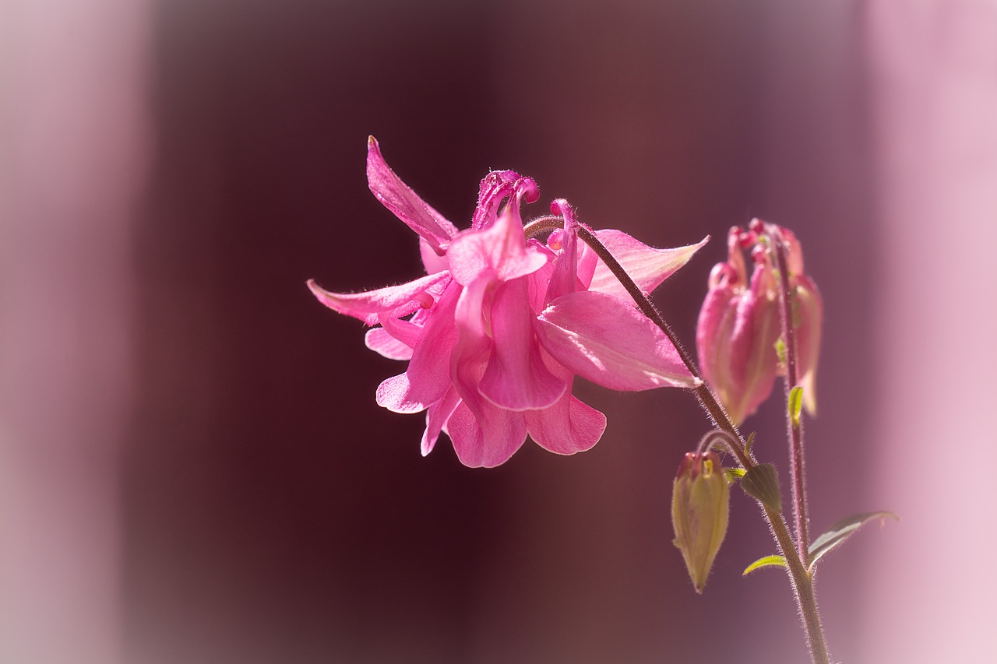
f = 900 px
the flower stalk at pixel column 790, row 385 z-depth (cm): 16
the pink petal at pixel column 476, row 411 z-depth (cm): 12
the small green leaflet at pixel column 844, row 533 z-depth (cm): 13
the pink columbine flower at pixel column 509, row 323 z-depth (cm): 12
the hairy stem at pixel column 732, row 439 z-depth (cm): 12
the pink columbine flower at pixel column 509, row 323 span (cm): 5
